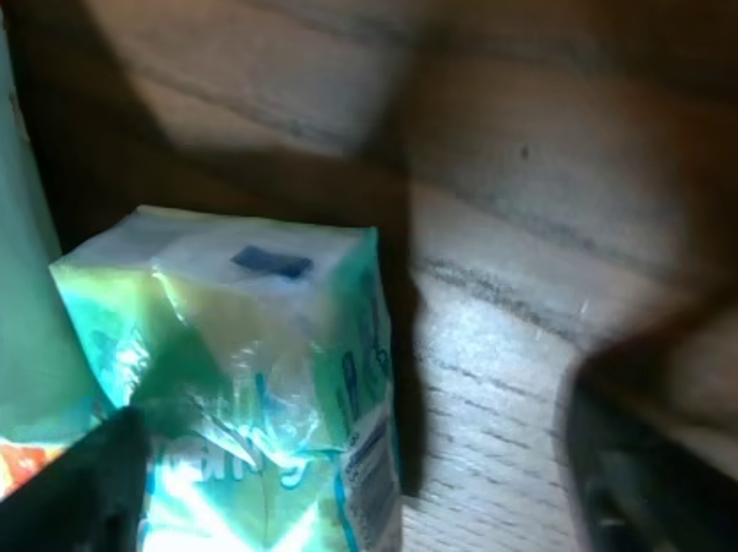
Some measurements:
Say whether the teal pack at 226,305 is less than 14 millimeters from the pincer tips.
Nope.
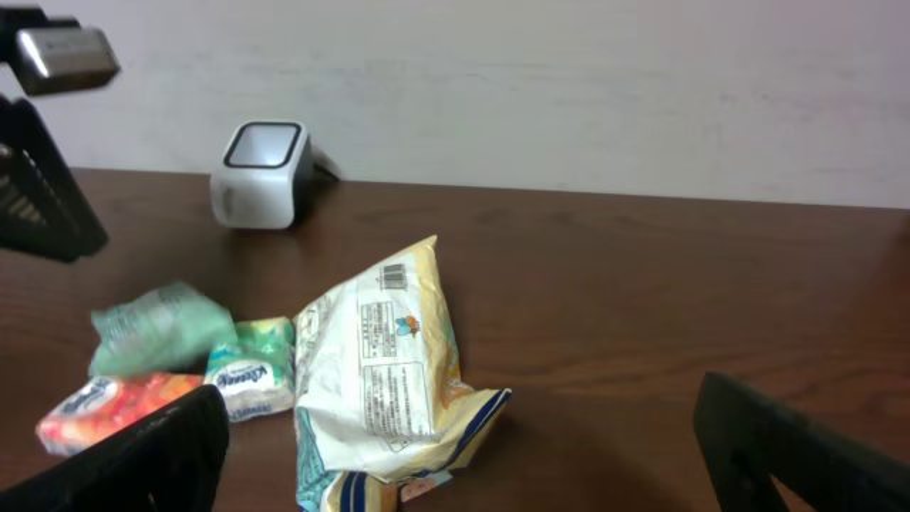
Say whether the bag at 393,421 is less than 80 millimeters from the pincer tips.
Nope.
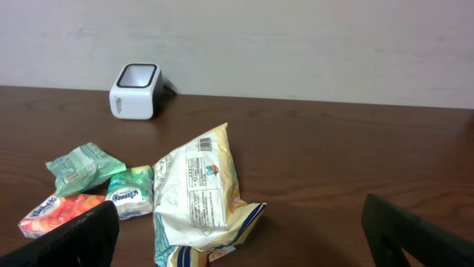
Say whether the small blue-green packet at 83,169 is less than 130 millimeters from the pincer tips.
Nope.
